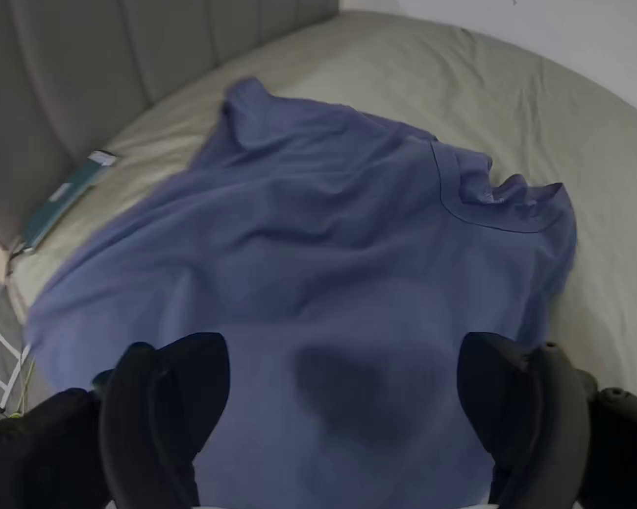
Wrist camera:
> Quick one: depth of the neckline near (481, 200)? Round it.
Maybe 8 in.
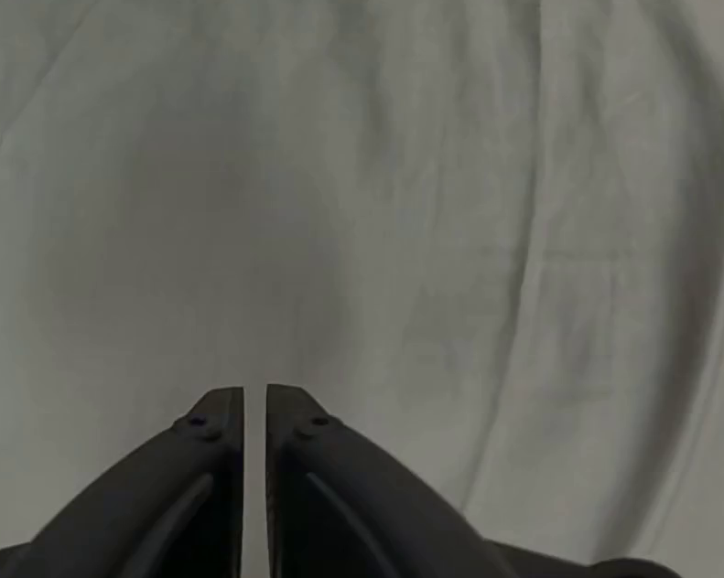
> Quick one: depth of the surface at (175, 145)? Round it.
Maybe 7 in.
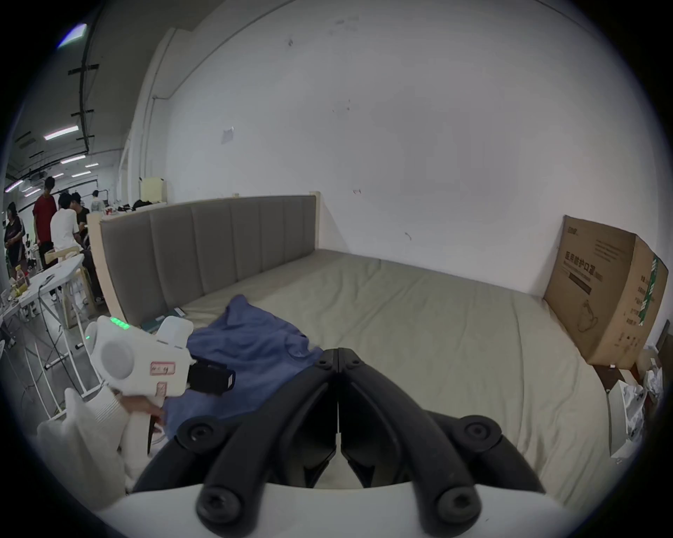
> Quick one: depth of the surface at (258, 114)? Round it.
Maybe 50 in.
